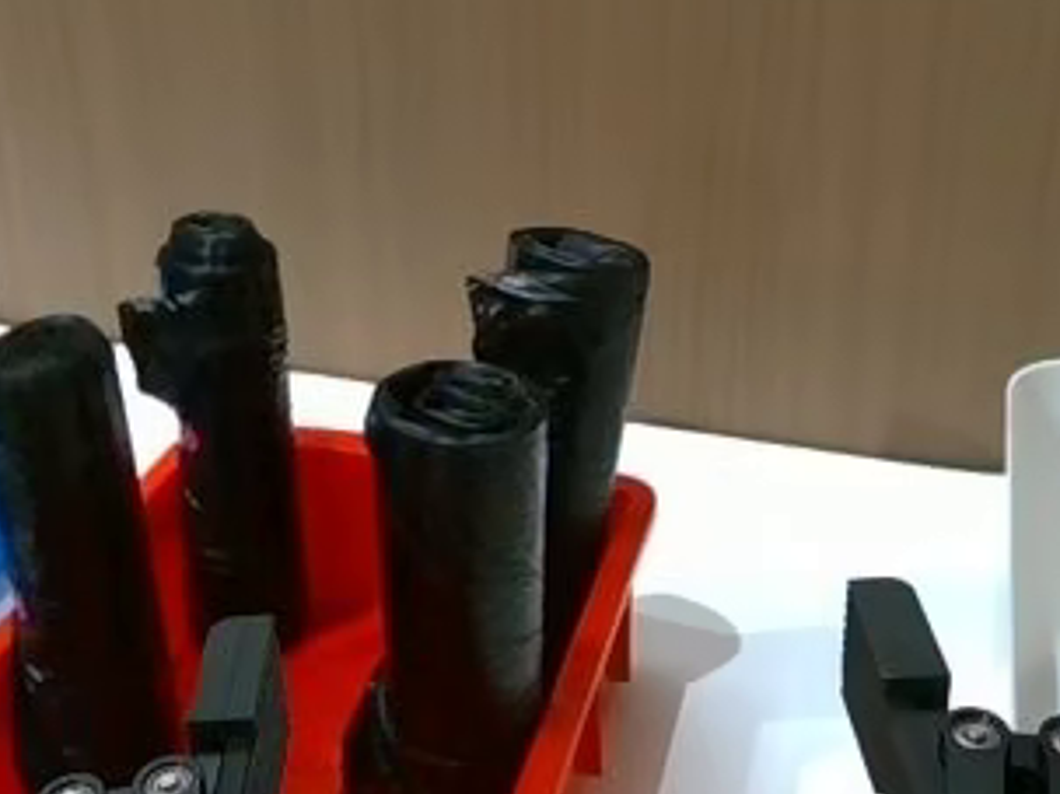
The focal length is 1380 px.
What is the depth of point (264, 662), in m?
0.15
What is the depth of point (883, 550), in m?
0.56
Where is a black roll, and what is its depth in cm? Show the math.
Location: (92, 680)
Edge pixels: (9, 562), (144, 541)
Size in pixels = sqrt((144 - 9)^2 + (562 - 541)^2) = 137 px
Physical size ≈ 3.6 cm
Depth = focal length * physical size / size in pixels = 1380 * 3.6 / 137 = 36.3 cm
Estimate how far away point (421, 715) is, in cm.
36.5
